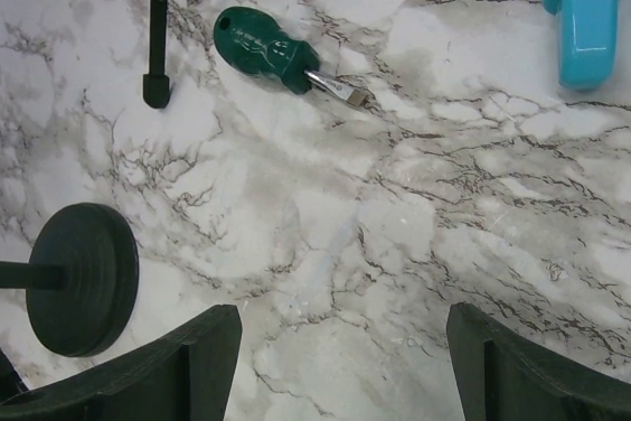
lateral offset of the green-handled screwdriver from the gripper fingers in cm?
Left by 4.1 cm
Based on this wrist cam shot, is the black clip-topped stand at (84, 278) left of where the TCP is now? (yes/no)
Yes
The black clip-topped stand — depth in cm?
~29.0 cm
